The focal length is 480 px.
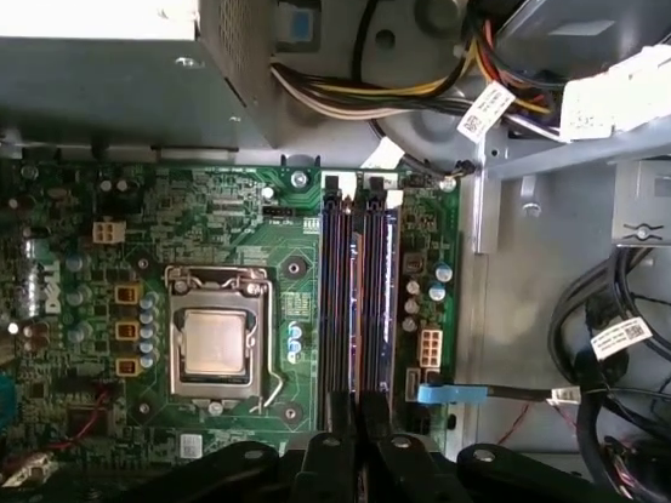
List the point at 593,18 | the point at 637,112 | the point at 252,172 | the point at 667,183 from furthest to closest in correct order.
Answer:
the point at 252,172 > the point at 667,183 > the point at 593,18 > the point at 637,112

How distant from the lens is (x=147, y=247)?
0.235 meters

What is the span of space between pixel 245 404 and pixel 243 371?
1.9 centimetres

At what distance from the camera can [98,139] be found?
0.225 metres

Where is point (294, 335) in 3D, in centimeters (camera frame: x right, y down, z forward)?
(-2.1, 4.2, 24.0)

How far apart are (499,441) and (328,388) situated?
106 mm

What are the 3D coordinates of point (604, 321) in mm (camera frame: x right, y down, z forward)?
(137, 36, 246)

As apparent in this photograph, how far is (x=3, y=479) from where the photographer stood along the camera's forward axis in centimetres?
23.5

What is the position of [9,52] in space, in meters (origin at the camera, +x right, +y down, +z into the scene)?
(-0.070, -0.043, 0.100)

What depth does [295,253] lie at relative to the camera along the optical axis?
0.781 feet

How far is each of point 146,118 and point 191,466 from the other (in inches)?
4.80

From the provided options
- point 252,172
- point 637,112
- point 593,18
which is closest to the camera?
point 637,112

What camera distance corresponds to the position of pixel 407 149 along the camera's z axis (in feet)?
0.805

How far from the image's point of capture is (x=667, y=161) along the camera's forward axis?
0.197 metres

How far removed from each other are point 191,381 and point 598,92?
207 mm

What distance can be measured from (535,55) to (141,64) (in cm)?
16.5

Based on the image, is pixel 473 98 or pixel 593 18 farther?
pixel 473 98

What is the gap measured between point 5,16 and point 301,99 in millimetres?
143

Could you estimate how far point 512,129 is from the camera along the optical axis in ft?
0.763

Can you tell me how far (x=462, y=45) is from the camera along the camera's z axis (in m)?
0.212

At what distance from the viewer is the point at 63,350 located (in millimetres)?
238

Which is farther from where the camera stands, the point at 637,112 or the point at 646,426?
the point at 646,426
